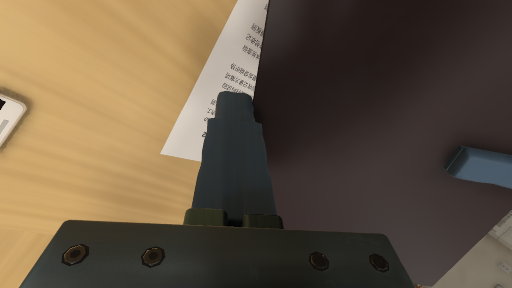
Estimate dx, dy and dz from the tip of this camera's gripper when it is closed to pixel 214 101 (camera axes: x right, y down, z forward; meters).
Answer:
(-0.034, -0.023, 0.131)

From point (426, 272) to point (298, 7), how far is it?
0.235 metres

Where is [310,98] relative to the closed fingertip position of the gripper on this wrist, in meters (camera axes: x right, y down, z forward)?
(0.045, 0.000, -0.021)

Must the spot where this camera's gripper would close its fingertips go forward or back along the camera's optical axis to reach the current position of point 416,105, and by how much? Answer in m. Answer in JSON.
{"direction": "back", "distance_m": 0.025}

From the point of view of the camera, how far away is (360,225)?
0.195 metres

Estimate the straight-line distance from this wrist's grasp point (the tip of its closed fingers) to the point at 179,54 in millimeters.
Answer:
119

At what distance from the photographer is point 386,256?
63 millimetres

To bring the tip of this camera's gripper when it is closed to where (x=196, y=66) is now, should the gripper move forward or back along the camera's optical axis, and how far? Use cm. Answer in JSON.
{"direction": "forward", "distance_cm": 9.7}

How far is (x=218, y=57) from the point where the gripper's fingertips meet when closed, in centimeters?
12.5

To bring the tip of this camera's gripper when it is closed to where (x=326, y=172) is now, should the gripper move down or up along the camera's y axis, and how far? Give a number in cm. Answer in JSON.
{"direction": "down", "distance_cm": 4.5}

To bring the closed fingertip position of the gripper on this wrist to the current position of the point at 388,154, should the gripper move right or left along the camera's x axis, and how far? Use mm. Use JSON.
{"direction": "right", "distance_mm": 97}

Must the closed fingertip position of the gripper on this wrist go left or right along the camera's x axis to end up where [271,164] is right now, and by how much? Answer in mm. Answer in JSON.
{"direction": "right", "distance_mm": 25}

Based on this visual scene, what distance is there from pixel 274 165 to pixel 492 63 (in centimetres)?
12.6

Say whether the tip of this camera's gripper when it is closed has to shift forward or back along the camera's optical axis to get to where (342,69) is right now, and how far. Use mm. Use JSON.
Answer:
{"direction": "back", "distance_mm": 32}

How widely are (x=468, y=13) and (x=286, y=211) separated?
6.09 inches

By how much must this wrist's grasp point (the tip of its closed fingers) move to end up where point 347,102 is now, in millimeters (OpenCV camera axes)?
(66, 3, -22)

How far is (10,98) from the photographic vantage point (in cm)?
19.8

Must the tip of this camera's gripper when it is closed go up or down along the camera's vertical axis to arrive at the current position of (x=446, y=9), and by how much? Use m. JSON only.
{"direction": "up", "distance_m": 0.035}

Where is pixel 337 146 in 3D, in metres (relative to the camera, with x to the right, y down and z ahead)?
(0.051, 0.002, 0.160)

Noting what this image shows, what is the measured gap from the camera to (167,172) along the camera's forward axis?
321 mm
